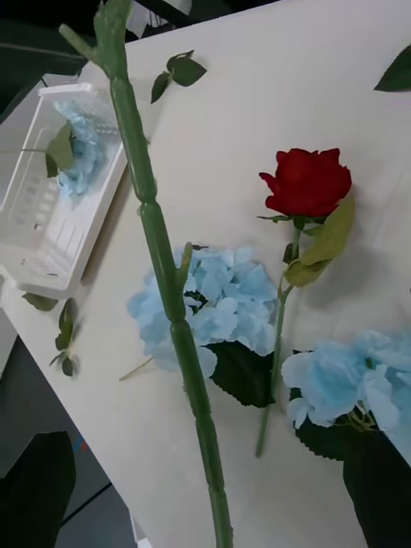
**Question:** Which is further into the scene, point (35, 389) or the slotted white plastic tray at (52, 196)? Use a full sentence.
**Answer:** Ranking point (35, 389) and the slotted white plastic tray at (52, 196) by depth, the farther comes out as point (35, 389).

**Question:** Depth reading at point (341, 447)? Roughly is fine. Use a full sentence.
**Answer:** The camera is separated from point (341, 447) by 27 centimetres.

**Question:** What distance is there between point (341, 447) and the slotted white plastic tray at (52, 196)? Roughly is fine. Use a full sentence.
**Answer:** From point (341, 447) to the slotted white plastic tray at (52, 196) it is 76 centimetres.

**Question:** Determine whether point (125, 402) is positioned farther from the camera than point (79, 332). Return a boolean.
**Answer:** False

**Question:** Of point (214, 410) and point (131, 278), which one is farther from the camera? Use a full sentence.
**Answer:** From the camera's viewpoint, the farther of point (131, 278) and point (214, 410) is point (131, 278).

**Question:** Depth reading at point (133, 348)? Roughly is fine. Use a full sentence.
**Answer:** The camera's distance to point (133, 348) comes out to 52 centimetres.

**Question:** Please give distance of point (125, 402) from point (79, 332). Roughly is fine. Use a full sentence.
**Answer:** In the real scene, point (125, 402) and point (79, 332) are separated by 19 centimetres, point to point.

